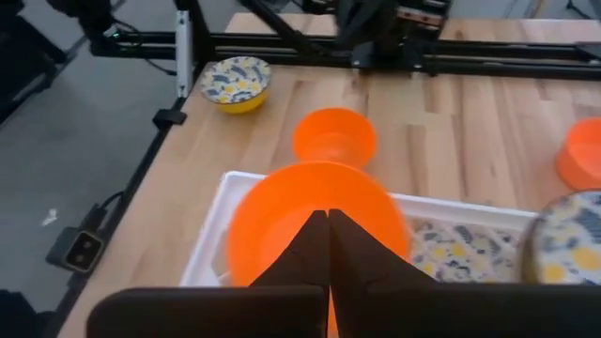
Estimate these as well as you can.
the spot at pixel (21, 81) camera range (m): 2.0
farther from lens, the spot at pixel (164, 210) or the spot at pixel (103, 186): spot at pixel (103, 186)
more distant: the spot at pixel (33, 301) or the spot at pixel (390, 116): spot at pixel (33, 301)
